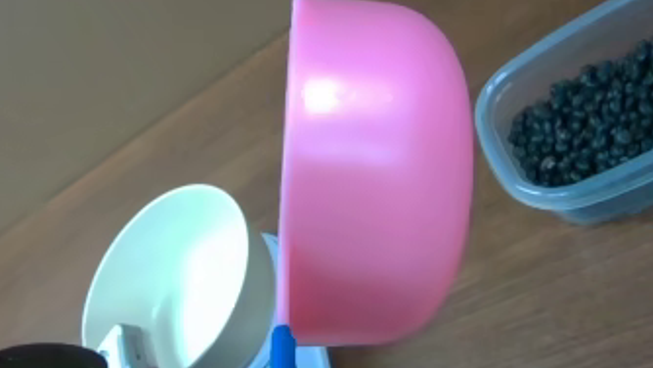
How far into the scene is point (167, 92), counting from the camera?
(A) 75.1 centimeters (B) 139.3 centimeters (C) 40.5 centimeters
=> A
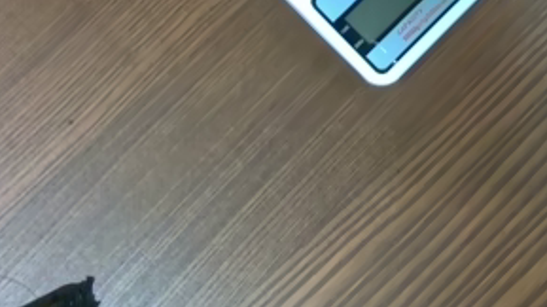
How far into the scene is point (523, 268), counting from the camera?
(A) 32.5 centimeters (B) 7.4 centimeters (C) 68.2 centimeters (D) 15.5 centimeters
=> A
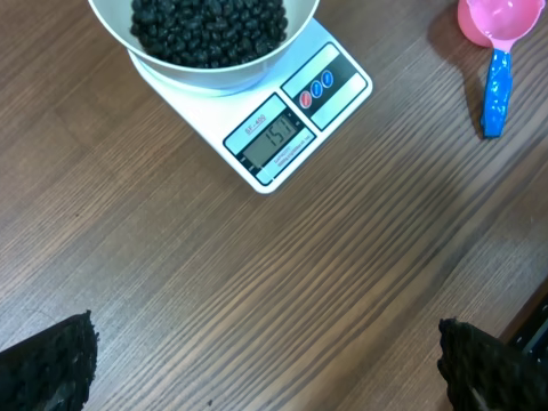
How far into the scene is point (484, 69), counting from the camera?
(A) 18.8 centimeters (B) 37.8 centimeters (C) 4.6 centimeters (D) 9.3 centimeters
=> B
